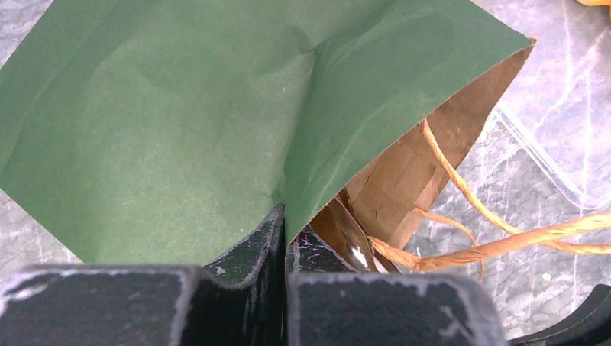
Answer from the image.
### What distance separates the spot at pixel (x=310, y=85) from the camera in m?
That's 0.178 metres.

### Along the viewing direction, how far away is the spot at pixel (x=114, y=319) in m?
Around 0.031 metres.

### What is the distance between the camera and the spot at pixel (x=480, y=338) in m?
0.030 metres, roughly.

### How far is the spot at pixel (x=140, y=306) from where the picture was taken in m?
It's about 0.032 metres away.

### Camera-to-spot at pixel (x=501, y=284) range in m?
I'd estimate 0.308 metres.

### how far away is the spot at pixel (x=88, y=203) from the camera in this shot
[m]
It's roughly 0.194 metres from the lens.

